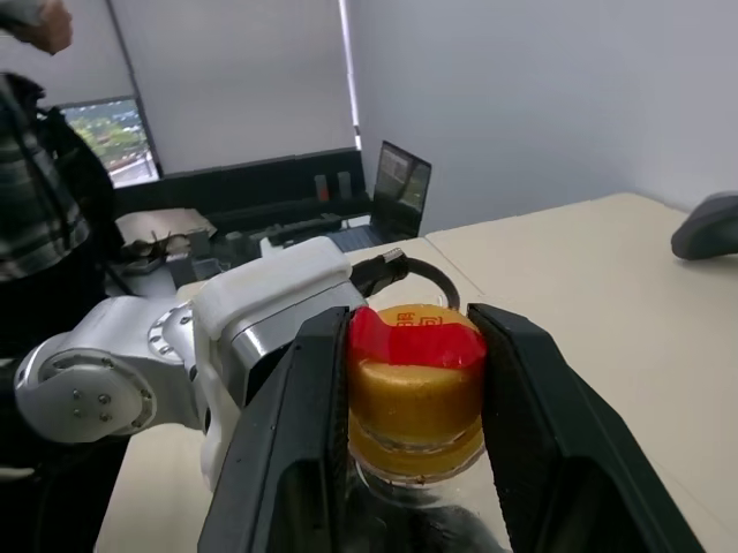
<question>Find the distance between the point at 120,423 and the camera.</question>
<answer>217 millimetres.</answer>
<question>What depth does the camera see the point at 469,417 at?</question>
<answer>85 millimetres.</answer>
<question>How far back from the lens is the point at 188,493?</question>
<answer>335 millimetres.</answer>
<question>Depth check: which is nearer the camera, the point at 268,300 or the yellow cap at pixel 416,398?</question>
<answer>The yellow cap at pixel 416,398.</answer>
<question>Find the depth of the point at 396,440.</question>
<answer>85 millimetres.</answer>
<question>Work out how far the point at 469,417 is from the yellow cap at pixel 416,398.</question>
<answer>14 millimetres.</answer>
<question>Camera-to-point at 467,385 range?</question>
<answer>81 millimetres.</answer>
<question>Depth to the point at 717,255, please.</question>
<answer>526 millimetres.</answer>
